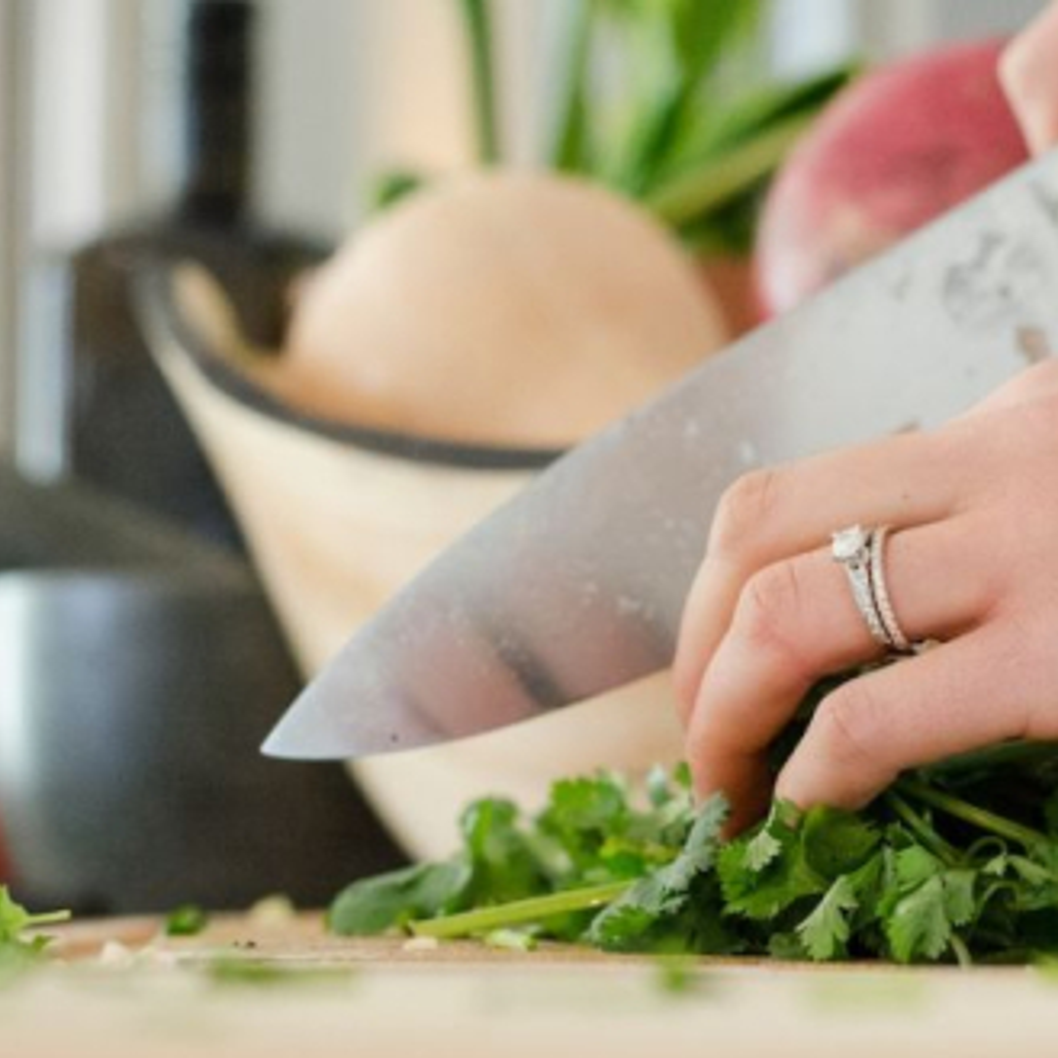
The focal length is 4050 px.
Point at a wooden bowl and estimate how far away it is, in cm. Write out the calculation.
Pixel: (368, 554)
Edge pixels: (149, 278), (554, 779)
Apparent size = √((554 − 149)² + (779 − 278)²) = 644 px
True size ≈ 15.7 cm
Depth = focal length × true size ÷ apparent size = 4050 × 15.7 ÷ 644 = 98.7 cm
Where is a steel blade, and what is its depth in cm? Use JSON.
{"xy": [770, 406], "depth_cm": 77.4}
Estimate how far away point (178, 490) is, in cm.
120.8
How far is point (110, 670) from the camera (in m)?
1.029
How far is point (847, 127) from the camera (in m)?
1.043
